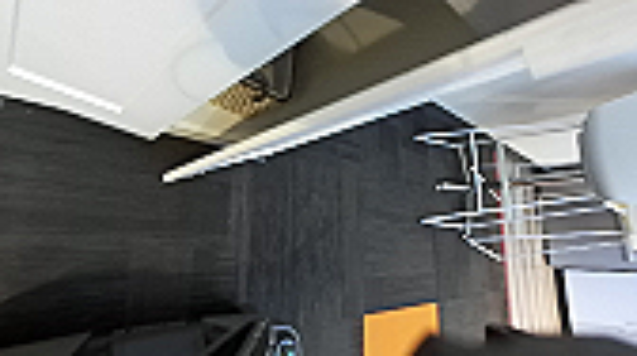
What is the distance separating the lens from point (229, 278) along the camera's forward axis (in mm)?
1054

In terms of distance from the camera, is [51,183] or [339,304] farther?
[339,304]

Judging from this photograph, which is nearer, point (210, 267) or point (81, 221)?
point (81, 221)

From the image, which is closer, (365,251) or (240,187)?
(240,187)

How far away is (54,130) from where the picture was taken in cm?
80.2

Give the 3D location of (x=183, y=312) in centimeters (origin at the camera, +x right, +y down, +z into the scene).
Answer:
(-36.3, 34.9, 94.5)

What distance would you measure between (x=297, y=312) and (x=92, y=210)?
73.3 cm

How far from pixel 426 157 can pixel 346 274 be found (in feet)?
3.313

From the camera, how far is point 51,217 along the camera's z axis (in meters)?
0.772

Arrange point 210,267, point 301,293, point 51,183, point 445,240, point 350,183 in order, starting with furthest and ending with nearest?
point 445,240, point 350,183, point 301,293, point 210,267, point 51,183

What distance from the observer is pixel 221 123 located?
1018 millimetres

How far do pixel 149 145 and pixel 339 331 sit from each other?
97.0 cm

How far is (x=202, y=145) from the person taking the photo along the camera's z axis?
1059mm

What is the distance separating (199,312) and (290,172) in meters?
0.577

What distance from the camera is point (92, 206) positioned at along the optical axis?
831mm

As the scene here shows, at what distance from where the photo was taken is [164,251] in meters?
0.933

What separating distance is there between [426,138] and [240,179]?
136.6 centimetres

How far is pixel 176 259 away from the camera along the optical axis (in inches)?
37.45

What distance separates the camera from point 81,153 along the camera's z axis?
0.832 m

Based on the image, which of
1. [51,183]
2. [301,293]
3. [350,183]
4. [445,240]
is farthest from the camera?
[445,240]

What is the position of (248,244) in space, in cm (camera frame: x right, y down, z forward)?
(-21.6, 18.8, 112.0)

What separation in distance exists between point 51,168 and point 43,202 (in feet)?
0.266

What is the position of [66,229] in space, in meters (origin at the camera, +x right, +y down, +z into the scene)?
(-0.577, 0.097, 0.788)
